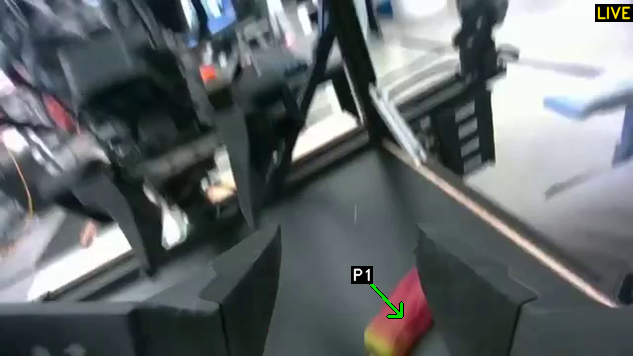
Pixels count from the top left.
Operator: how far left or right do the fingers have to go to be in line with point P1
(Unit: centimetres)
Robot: Right 6.3 centimetres.
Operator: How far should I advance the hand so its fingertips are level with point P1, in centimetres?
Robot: 13.3 centimetres.
